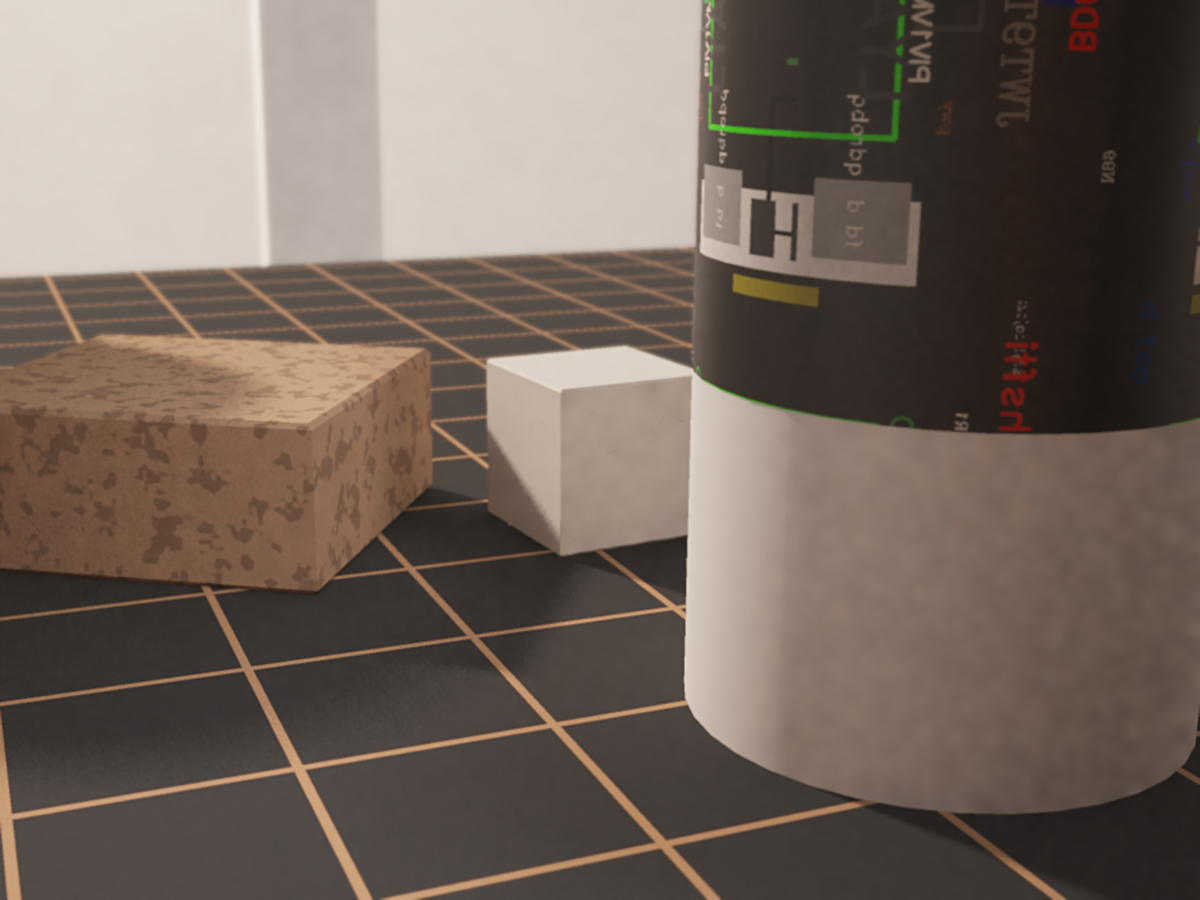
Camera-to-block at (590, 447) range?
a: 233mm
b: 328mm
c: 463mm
a
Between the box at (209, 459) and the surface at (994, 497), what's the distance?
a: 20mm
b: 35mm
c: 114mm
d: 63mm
c
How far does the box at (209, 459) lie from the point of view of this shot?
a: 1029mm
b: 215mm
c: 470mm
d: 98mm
b
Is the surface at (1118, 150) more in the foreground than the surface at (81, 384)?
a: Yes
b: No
a
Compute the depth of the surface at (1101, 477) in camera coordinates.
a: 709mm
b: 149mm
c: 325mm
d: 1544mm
b
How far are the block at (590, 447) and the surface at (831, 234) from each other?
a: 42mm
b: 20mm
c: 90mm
c
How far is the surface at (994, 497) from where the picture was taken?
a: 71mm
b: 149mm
b
